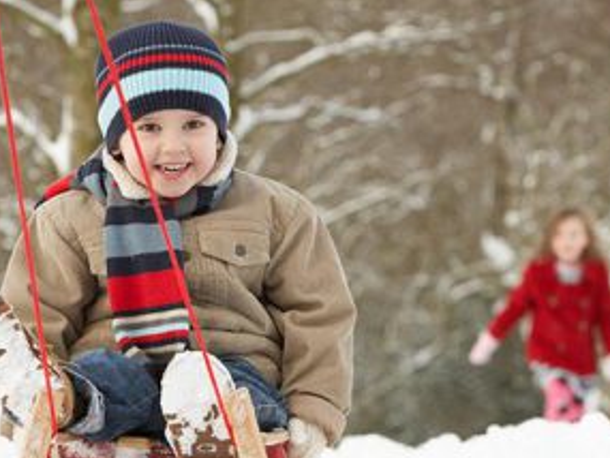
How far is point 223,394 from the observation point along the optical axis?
17.3 feet

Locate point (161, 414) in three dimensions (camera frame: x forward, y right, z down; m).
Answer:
(5.79, -0.26, 0.34)

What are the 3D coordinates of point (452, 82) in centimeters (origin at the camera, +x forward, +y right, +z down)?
(3902, 181, -180)

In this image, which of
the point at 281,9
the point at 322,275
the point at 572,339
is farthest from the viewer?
the point at 281,9

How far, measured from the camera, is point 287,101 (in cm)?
3706

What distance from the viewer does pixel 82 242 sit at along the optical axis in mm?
6346

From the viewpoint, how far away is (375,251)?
4220cm

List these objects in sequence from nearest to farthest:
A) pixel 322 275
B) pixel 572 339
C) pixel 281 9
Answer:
pixel 322 275 → pixel 572 339 → pixel 281 9

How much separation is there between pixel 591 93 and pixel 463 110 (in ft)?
7.38

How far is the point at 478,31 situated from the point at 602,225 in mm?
5342

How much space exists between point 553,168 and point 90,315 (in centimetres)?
3287

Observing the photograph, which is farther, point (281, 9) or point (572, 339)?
point (281, 9)

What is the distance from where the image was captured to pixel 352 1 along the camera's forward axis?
114 ft

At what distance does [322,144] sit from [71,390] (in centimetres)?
3220

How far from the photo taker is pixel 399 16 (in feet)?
112

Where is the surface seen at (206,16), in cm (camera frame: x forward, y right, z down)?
(2962, -92, -199)

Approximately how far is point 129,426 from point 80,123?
57.1 feet

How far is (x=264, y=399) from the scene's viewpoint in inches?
229

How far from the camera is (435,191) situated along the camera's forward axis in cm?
4250

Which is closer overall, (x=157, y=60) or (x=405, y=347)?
(x=157, y=60)

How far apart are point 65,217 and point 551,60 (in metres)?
33.4

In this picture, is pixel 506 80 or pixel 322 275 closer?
pixel 322 275

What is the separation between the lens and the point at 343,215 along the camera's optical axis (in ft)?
123
